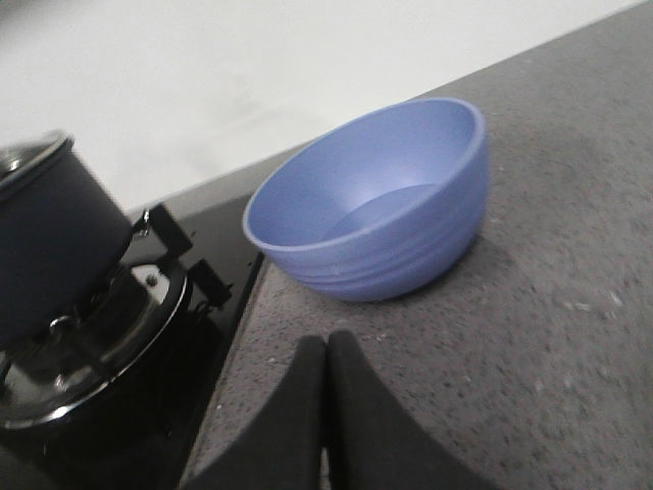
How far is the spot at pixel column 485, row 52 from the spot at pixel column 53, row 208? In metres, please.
0.43 m.

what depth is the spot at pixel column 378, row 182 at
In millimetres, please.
353 mm.

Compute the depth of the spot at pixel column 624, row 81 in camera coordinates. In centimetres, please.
37 cm.

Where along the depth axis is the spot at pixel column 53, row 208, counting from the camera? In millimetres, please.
320 mm.

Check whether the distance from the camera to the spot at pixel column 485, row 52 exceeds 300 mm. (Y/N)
Y.

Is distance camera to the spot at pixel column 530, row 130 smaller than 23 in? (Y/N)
Y.

